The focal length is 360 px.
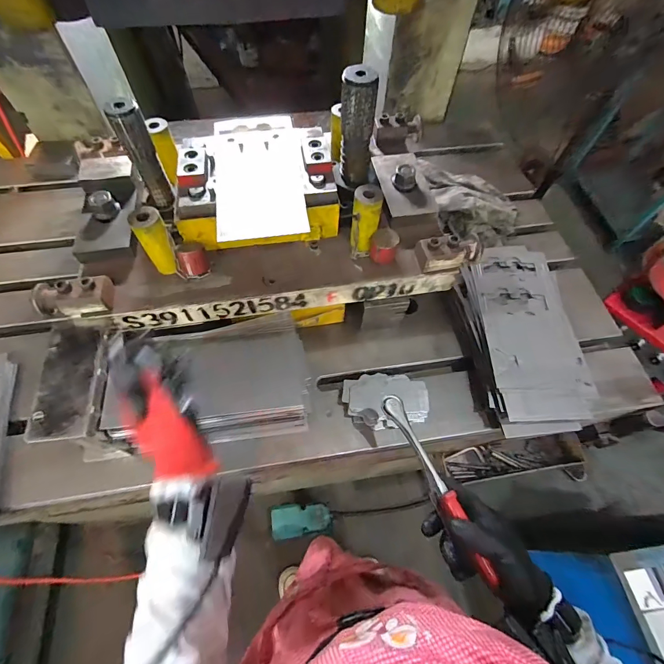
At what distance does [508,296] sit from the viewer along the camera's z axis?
2.037ft

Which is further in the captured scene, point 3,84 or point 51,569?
point 51,569

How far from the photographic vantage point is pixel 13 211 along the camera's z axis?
0.75 meters

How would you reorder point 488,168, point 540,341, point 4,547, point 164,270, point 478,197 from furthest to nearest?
point 4,547, point 488,168, point 478,197, point 540,341, point 164,270

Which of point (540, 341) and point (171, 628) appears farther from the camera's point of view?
point (540, 341)

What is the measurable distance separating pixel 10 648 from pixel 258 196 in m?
1.49

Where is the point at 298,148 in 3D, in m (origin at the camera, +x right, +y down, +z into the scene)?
(-0.051, -0.278, 0.544)

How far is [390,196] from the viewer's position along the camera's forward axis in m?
0.59

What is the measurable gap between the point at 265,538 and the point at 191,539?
107.3 centimetres

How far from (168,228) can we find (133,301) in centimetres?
12.1

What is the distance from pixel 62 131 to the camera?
0.82m

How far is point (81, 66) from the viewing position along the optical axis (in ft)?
2.52

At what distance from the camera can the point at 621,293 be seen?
3.230 feet

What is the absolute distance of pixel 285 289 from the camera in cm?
53.9

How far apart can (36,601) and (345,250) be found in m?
1.48

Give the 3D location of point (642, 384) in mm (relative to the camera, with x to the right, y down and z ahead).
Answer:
(531, 90, 613)

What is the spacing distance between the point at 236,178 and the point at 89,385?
0.34m

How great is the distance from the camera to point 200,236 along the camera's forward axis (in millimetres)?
539

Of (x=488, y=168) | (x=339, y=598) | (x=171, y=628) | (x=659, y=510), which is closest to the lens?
(x=171, y=628)

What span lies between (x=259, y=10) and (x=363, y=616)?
61.7 centimetres

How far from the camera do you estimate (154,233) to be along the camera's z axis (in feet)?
1.56

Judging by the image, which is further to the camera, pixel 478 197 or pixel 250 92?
pixel 250 92

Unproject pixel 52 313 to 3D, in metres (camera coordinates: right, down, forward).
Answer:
(-0.378, -0.025, 0.485)
